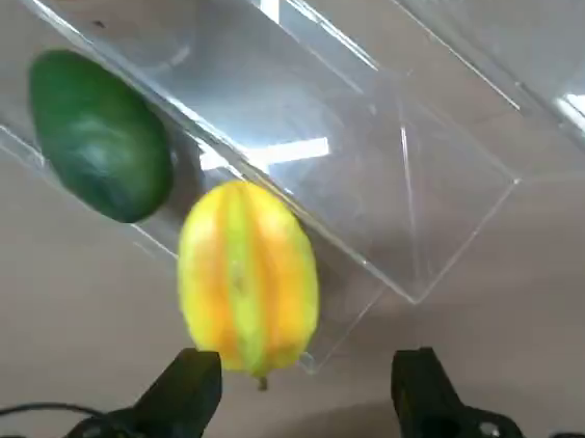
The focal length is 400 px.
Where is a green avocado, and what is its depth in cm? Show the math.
Pixel: (99, 134)
Opposite edges: (34, 59), (157, 208)
Size in the image = √((157 - 34)² + (208 - 59)²) = 193 px
True size ≈ 9.4 cm
Depth = focal length · true size / size in the image = 400 · 9.4 / 193 = 19.5 cm
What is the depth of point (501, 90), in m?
0.278
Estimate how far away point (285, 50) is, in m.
0.268
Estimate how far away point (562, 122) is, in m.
0.282
